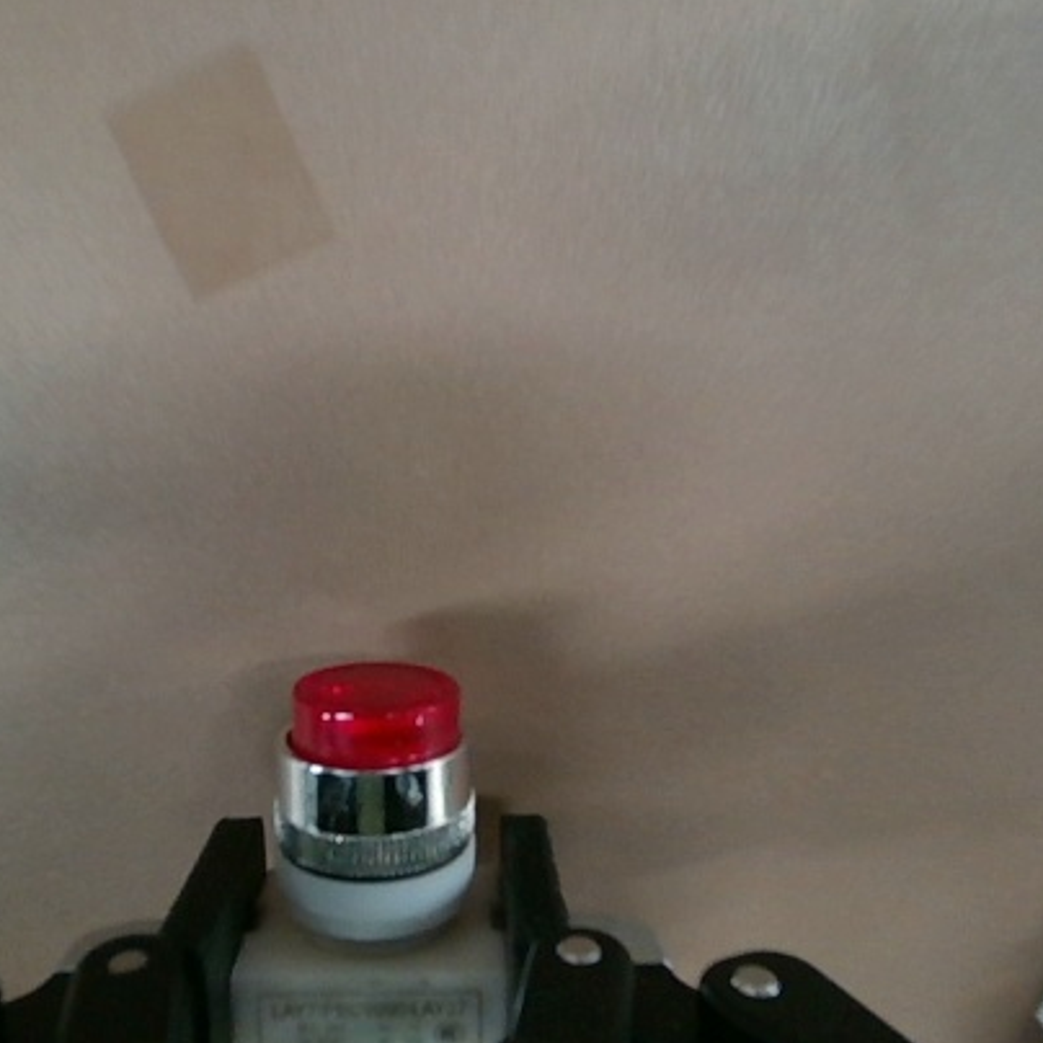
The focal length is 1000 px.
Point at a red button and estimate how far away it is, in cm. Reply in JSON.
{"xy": [365, 716], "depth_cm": 13.2}
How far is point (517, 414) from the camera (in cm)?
14.8
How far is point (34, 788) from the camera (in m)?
0.163
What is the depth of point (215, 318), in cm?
14.5
